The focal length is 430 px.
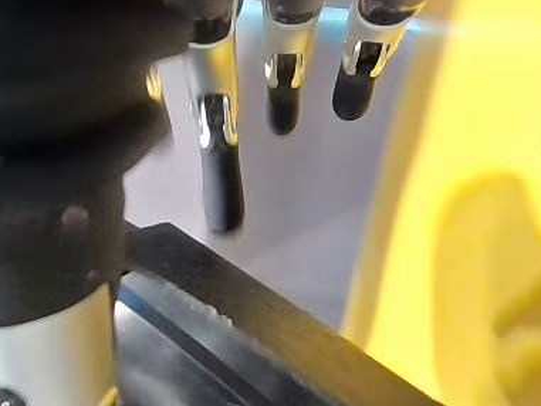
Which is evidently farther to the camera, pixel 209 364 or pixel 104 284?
pixel 209 364

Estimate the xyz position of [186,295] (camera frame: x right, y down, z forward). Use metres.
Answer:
(-0.026, 0.029, 0.133)

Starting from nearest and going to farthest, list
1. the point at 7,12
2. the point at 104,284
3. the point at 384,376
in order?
the point at 7,12 < the point at 104,284 < the point at 384,376

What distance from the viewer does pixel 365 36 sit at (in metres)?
0.137

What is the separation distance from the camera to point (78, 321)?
73 millimetres

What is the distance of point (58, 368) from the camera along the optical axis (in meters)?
0.077

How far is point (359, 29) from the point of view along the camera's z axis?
0.135 metres

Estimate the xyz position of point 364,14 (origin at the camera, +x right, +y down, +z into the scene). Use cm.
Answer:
(2.7, -5.5, 12.5)

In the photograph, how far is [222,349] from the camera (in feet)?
0.534

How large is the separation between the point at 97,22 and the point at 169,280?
10.0 cm

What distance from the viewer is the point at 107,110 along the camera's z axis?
0.055 metres

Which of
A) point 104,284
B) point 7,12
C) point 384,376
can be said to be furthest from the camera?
point 384,376

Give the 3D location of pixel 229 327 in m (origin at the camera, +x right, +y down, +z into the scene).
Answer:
(-0.012, 0.037, 0.127)

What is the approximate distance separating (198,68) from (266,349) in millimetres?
98

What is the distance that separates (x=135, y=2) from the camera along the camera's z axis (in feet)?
0.164

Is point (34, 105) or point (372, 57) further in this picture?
point (372, 57)

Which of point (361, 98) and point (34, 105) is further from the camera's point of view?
point (361, 98)

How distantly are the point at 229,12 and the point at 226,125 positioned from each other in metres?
0.050

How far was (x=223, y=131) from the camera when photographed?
0.174 meters

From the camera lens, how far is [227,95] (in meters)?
0.164

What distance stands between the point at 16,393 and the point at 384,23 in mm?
127
